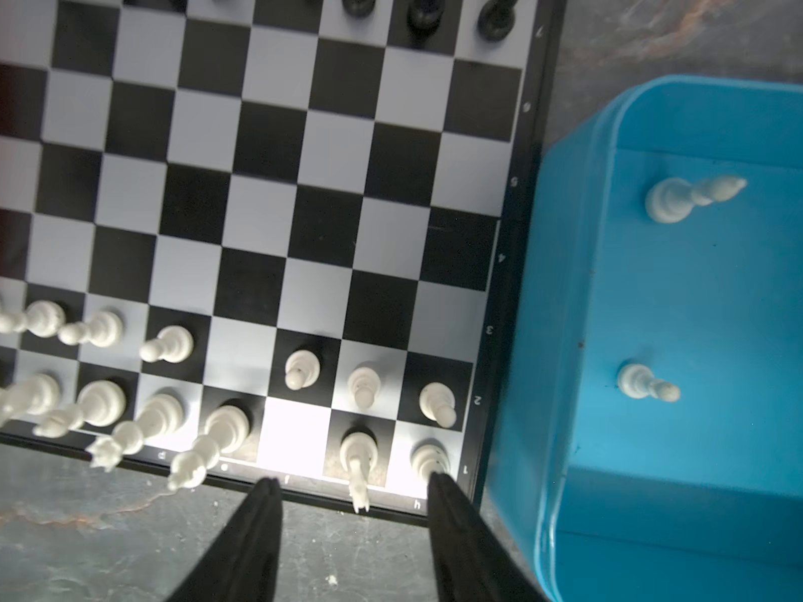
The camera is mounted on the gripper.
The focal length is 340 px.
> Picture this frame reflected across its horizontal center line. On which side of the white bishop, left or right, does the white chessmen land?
left
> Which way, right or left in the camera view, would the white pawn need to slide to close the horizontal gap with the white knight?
left
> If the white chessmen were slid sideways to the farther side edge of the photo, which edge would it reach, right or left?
right
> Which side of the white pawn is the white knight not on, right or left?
right
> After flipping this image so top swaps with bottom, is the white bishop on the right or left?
right
